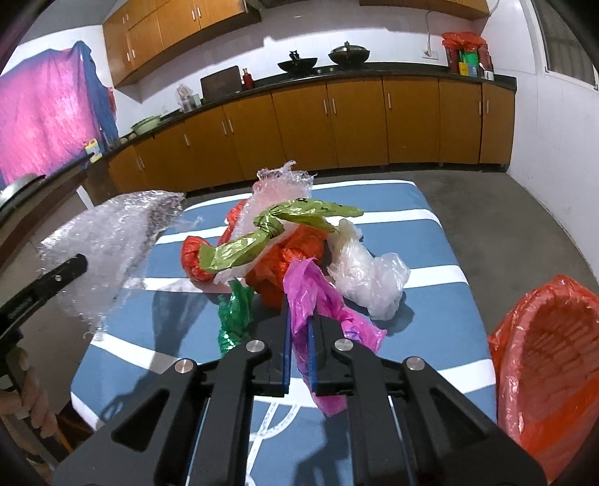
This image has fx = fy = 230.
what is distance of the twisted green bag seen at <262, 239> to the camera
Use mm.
211 mm

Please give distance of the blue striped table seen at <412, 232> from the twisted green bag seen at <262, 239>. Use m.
0.227 m

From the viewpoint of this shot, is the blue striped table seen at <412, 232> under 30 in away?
yes

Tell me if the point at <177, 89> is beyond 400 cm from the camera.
no

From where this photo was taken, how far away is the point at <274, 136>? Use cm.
155.2 cm

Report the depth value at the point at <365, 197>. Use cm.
41.2 cm

